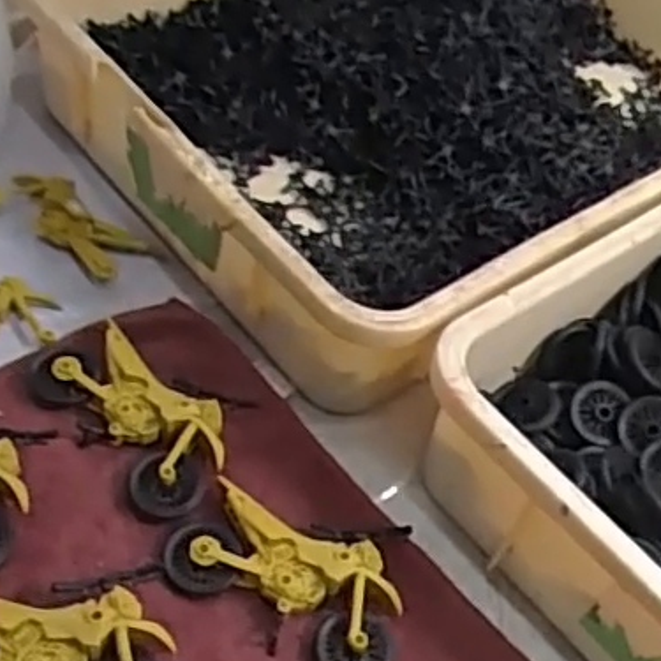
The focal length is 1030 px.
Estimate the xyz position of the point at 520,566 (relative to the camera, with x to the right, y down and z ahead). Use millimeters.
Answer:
(96, 119, 519)

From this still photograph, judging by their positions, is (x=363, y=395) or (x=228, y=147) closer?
(x=363, y=395)

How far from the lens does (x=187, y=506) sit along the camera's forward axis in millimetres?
510

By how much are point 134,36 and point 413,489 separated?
36.5 centimetres

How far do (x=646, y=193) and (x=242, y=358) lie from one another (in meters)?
0.26

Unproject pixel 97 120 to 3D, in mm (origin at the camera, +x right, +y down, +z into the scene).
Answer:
(-142, -128, 631)

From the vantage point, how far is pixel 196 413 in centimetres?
53.3

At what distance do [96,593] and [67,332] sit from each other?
0.17 meters

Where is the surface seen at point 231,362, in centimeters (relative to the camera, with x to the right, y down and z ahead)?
(-5.5, 1.8, 57.9)

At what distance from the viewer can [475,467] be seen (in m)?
0.50

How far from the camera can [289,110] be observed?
27.76 inches

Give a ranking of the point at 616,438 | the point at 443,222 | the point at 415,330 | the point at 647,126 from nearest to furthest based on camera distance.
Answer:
the point at 415,330
the point at 616,438
the point at 443,222
the point at 647,126

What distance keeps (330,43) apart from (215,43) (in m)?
0.08

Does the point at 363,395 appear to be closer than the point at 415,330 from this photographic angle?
No

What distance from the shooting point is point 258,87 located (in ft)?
2.31

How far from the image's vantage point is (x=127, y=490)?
0.52 meters

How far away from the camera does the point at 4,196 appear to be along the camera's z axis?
24.87 inches

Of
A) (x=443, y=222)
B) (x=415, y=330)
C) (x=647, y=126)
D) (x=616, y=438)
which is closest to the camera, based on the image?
(x=415, y=330)

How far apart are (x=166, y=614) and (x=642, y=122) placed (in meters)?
0.57

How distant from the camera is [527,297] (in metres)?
0.54

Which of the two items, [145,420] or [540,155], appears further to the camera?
[540,155]

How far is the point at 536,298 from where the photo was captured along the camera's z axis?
1.780ft

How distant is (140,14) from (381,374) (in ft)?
1.08
